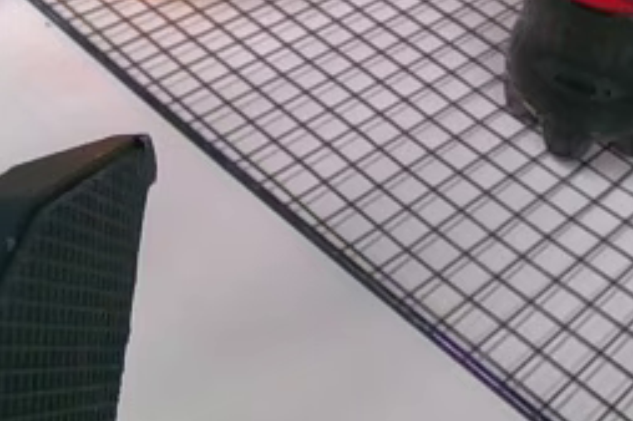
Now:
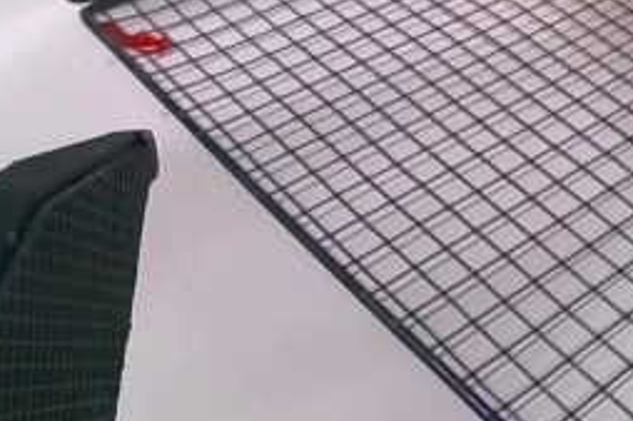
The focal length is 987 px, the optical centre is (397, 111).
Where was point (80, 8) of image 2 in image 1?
out of view
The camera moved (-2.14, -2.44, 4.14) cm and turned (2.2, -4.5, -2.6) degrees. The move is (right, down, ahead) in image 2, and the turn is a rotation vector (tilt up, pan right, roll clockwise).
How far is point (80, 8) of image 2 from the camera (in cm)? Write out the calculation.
Same point in image 1: out of view, so can't triangulate
Depth by eye: about 38.3 cm
